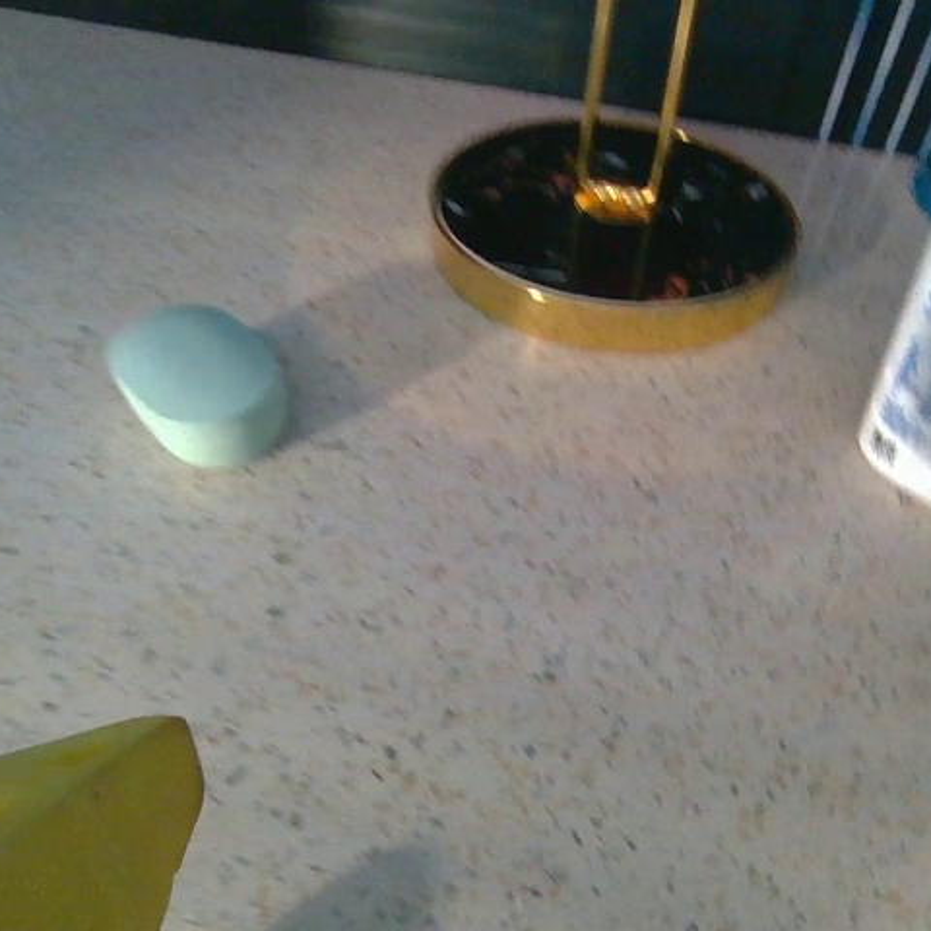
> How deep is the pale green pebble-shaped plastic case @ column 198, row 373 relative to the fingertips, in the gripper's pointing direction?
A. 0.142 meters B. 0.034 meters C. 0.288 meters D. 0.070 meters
A
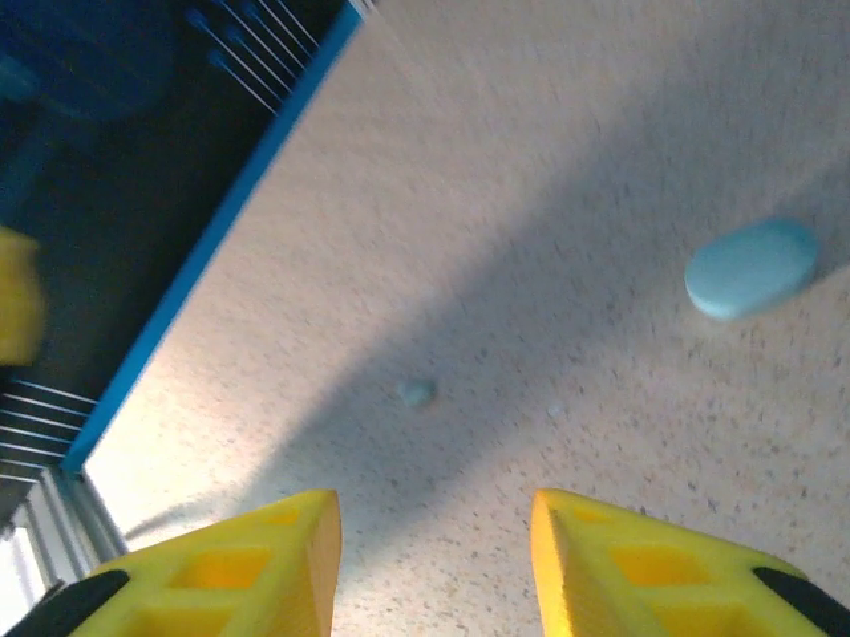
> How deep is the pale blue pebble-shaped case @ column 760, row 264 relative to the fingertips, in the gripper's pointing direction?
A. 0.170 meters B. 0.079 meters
A
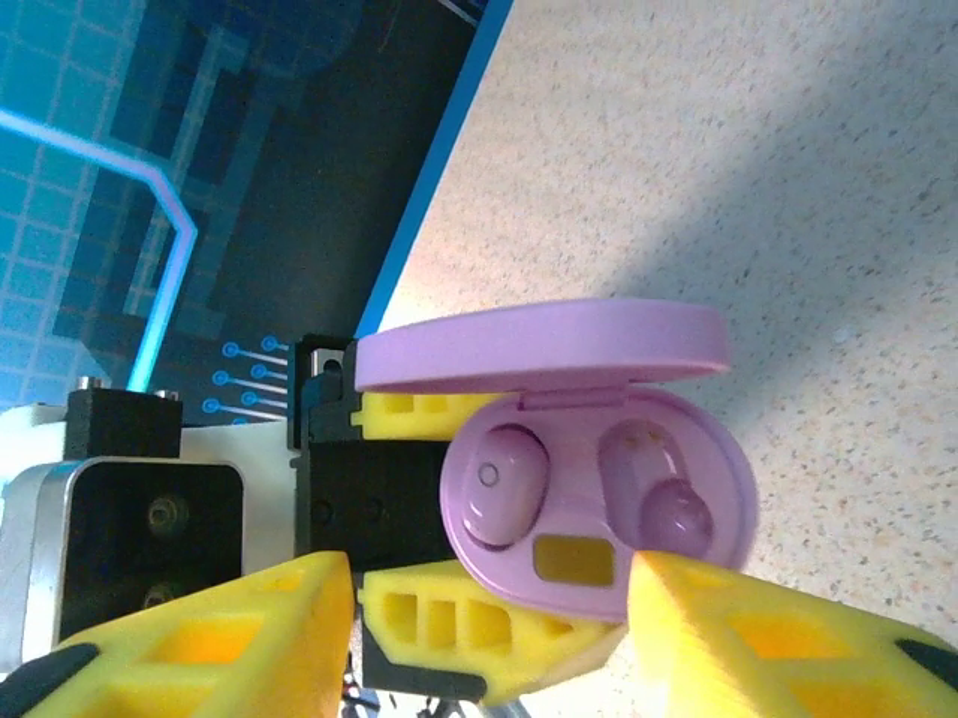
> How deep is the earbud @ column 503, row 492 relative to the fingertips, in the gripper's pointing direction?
0.019 meters.
